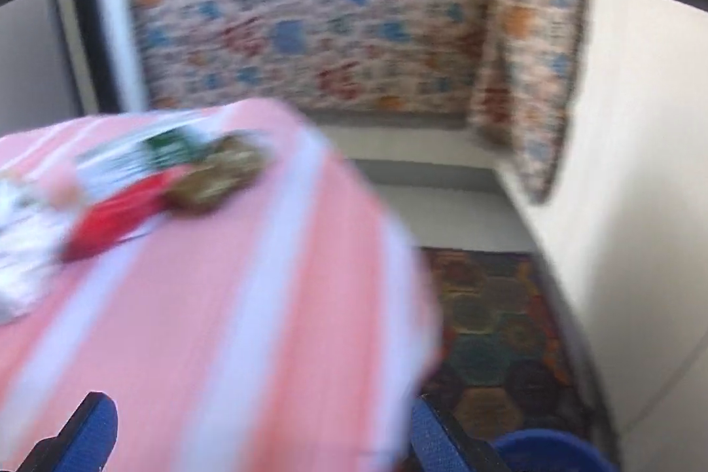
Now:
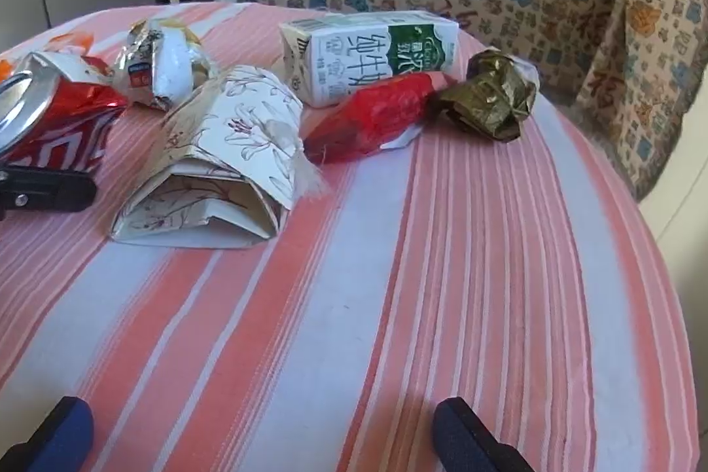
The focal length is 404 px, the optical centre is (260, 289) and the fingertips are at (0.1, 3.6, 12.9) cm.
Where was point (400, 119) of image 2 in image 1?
[137, 215]
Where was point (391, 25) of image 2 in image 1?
[145, 139]
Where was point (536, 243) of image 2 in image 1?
[201, 289]
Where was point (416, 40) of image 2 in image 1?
[172, 142]
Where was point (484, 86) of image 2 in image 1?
[204, 171]
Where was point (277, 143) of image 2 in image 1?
[24, 260]
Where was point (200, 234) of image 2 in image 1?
out of view
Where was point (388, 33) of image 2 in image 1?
[143, 146]
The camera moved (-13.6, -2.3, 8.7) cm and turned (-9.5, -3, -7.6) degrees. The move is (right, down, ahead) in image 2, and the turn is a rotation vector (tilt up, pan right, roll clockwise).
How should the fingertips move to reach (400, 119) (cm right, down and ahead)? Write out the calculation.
Match in image 1: (137, 215)
Lens distortion: too large to triangulate
Depth by eye: about 18.3 cm
Right of the camera: about 7.1 cm
Down from the camera: about -8.6 cm
From the fingertips = (right, down, depth) - fingertips = (7.1, -8.6, 18.3) - (0.1, 3.6, 12.9) = (7.0, -12.2, 5.4) cm
If I closed now, would that point be between the fingertips? no
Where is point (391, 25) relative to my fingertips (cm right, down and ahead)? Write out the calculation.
Match in image 1: (145, 139)
Lens distortion: too large to triangulate
Depth by eye: about 18.8 cm
Right of the camera: about 7.6 cm
Down from the camera: about -15.2 cm
From the fingertips = (right, down, depth) - fingertips = (7.6, -15.2, 18.8) - (0.1, 3.6, 12.9) = (7.5, -18.8, 5.9) cm
If I closed now, would that point be between the fingertips? no
